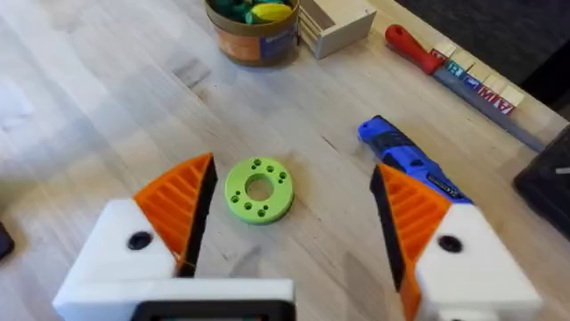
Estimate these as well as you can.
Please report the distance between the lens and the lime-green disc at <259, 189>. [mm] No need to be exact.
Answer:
438
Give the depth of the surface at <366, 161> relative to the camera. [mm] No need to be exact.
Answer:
469
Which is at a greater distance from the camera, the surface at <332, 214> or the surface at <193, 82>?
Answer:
surface at <193, 82>
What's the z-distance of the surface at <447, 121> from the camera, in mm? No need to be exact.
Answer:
509
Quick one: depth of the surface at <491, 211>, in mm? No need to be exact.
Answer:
449
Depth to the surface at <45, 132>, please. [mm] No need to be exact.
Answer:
455
